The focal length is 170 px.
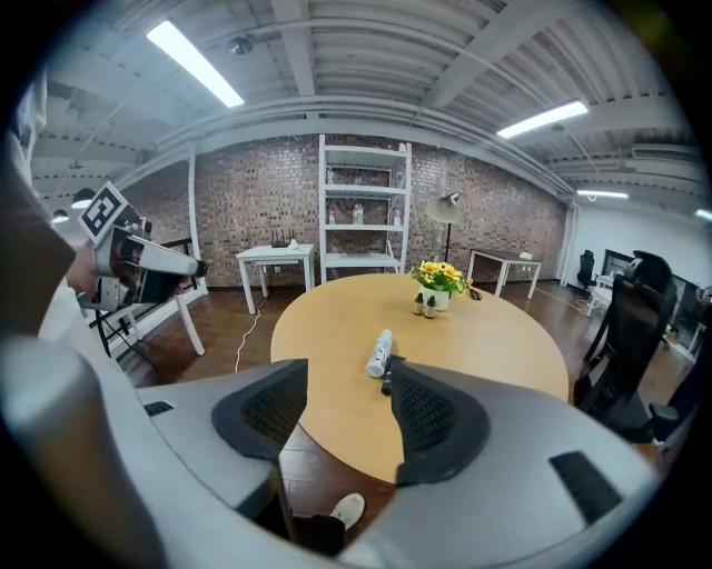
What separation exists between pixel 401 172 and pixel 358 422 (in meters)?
2.794

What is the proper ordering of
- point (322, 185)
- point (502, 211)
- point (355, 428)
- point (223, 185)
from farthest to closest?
1. point (502, 211)
2. point (223, 185)
3. point (322, 185)
4. point (355, 428)

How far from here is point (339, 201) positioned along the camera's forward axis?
2280mm

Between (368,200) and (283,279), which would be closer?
(368,200)

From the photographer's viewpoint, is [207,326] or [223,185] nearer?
[207,326]

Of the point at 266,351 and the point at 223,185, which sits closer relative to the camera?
the point at 266,351

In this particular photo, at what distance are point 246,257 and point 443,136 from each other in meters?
3.375

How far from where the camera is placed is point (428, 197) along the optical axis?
2352mm

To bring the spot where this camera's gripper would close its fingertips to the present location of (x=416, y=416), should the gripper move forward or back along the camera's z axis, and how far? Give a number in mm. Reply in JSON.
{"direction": "back", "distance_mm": 29}

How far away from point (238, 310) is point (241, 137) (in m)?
2.602

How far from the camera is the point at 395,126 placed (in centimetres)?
196.2

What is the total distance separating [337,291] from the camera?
0.777 meters

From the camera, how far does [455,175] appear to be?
88.61 inches

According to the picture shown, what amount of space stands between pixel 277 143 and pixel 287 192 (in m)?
0.795

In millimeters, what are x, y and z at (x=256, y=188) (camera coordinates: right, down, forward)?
(-1434, -1347, 2130)

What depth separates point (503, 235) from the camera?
8.546ft

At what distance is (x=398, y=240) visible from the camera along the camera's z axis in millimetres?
2531

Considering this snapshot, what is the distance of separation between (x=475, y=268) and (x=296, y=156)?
3595 mm

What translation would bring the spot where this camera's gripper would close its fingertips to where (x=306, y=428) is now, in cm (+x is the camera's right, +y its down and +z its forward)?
(-7.0, 20.0, 11.4)

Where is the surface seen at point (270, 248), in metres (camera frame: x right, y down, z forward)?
(-1.050, -0.386, 2.020)

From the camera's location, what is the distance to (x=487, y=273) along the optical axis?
9.271 feet

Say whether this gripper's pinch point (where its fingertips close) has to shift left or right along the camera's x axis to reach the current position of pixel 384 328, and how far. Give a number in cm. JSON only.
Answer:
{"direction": "right", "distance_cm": 10.6}

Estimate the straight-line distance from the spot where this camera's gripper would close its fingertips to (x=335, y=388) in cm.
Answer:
26.2

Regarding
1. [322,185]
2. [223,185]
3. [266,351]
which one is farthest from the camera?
[223,185]

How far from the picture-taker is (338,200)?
227.3 centimetres

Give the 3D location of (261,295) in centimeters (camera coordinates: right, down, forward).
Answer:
(-142.2, 26.5, 244.5)

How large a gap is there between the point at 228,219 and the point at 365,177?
2213mm
